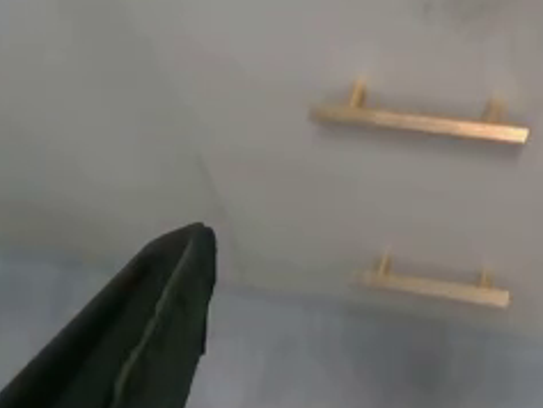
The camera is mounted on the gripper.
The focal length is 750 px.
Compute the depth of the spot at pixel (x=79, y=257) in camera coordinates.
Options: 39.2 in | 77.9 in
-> 39.2 in
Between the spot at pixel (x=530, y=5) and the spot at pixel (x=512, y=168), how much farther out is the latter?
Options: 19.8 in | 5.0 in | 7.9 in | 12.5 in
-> 5.0 in
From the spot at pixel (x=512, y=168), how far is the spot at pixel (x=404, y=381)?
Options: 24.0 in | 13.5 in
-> 13.5 in
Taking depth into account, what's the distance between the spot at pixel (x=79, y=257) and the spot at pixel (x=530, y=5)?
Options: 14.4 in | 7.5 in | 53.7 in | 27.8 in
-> 27.8 in
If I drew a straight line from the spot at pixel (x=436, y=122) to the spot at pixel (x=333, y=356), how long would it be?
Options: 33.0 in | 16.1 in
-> 16.1 in
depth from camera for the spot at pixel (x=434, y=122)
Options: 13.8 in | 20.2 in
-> 20.2 in
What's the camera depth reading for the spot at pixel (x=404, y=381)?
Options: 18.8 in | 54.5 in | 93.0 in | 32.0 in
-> 32.0 in
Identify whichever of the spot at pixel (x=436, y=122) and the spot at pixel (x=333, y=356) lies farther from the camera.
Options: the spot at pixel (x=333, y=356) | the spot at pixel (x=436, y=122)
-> the spot at pixel (x=333, y=356)
